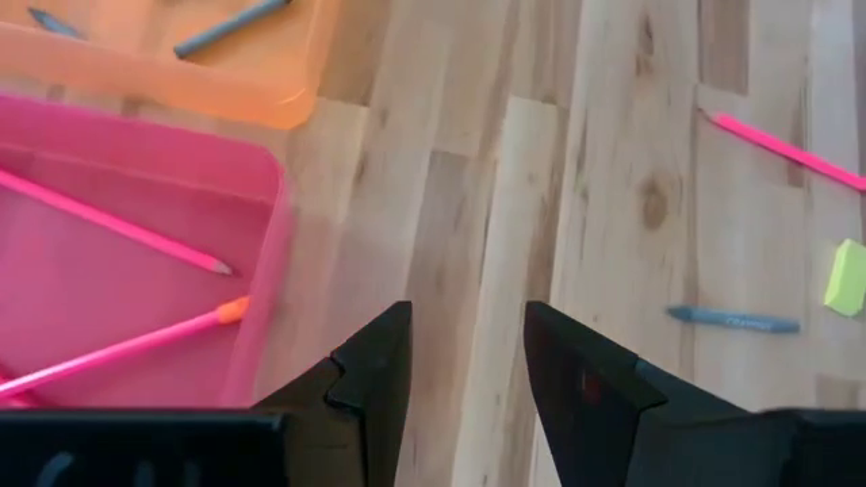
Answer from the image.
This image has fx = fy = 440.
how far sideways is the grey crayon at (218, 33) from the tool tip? Left 0.145m.
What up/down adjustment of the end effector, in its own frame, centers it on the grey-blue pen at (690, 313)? Down 0.077m.
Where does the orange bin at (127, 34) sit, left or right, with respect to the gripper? Left.
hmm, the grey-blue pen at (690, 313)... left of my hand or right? Right.
